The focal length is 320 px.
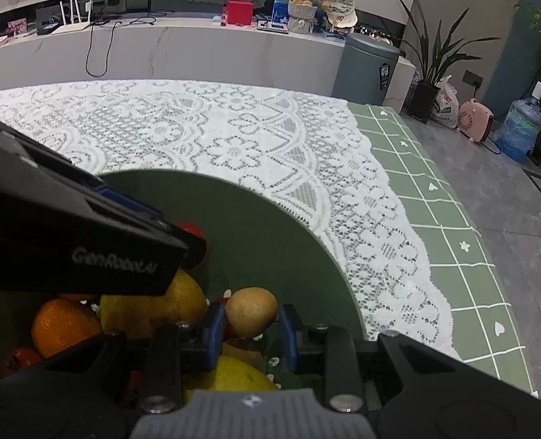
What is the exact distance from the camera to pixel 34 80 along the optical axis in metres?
1.267

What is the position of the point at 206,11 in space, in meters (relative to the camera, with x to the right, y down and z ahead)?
(-0.329, -1.132, 1.449)

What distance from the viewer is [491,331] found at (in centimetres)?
22.9

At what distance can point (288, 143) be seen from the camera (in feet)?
1.236

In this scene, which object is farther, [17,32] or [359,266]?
[17,32]

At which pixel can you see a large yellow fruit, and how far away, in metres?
(168, 305), 0.137 metres

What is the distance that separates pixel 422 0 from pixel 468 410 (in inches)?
78.33

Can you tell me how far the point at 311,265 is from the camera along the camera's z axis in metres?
0.159

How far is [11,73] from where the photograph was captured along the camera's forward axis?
119.9 cm

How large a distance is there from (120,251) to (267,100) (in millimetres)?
433

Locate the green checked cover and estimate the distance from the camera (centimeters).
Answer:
[450,239], 30.6 centimeters

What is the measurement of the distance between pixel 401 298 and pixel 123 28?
62.03 inches

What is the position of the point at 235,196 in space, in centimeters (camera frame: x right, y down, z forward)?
(-1.9, -1.3, 17.8)

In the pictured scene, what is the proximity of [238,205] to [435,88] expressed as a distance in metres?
1.813

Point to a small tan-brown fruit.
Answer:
[251,311]

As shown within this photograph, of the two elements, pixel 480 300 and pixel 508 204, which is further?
pixel 508 204

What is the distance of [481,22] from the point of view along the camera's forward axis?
4.501ft

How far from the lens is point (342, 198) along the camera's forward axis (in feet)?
1.045

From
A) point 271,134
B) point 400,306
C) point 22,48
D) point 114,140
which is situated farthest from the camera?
point 22,48

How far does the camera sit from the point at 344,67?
1310 mm

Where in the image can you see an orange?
(63, 326)
